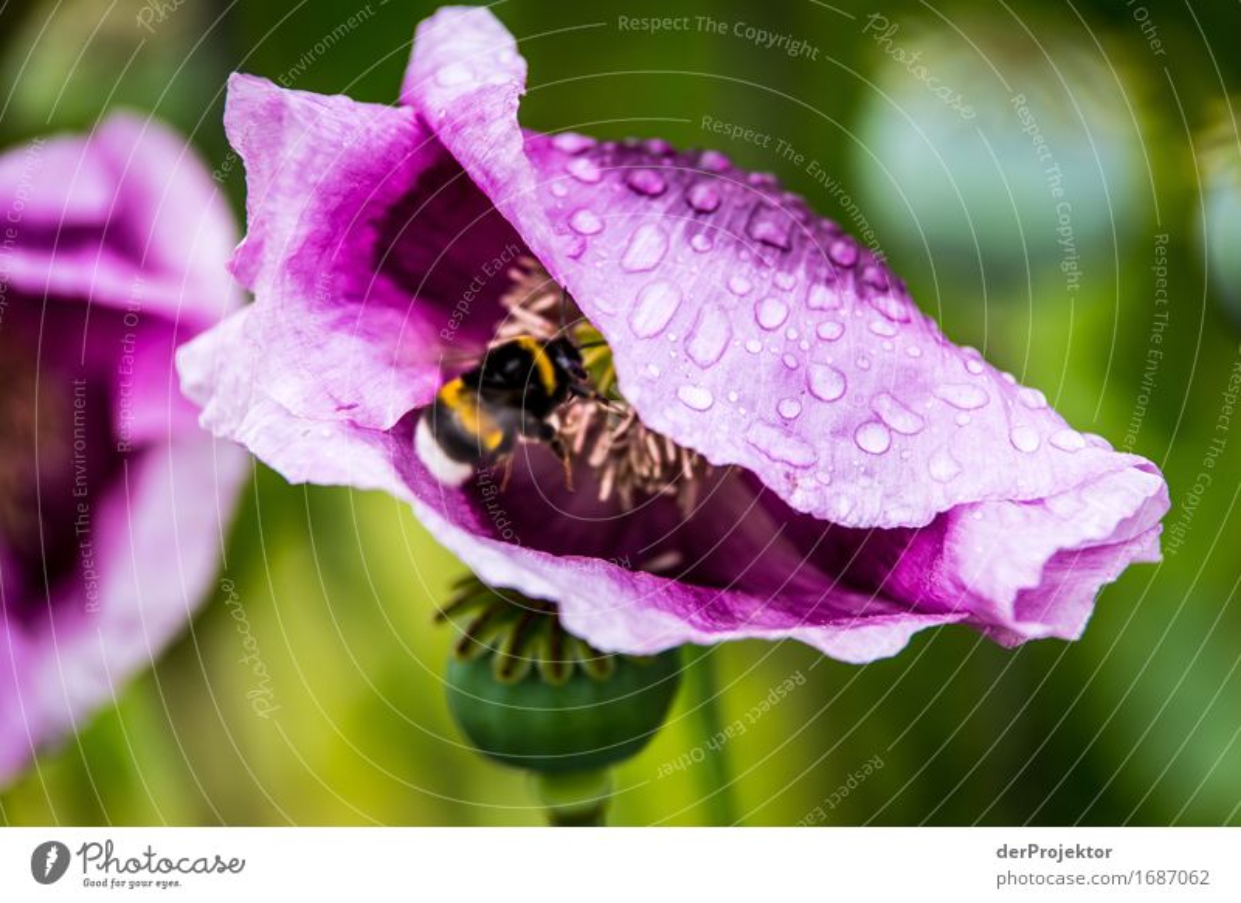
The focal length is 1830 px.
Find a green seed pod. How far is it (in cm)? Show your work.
Position in the image: (551, 689)
Opposite edges: (455, 655), (656, 730)
Apparent size = √((656 − 455)² + (730 − 655)²) = 215 px
Actual size ≈ 2.2 cm
Depth = focal length × actual size ÷ apparent size = 1830 × 2.2 ÷ 215 = 18.7 cm
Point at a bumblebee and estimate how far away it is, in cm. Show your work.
Position in the image: (500, 407)
Opposite edges: (422, 460), (579, 352)
Apparent size = √((579 − 422)² + (460 − 352)²) = 191 px
Actual size ≈ 2.0 cm
Depth = focal length × actual size ÷ apparent size = 1830 × 2.0 ÷ 191 = 19.2 cm
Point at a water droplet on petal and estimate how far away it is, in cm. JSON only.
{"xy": [781, 444], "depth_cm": 17.2}
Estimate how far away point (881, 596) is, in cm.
18.7
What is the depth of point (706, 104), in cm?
25.2
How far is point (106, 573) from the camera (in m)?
0.234
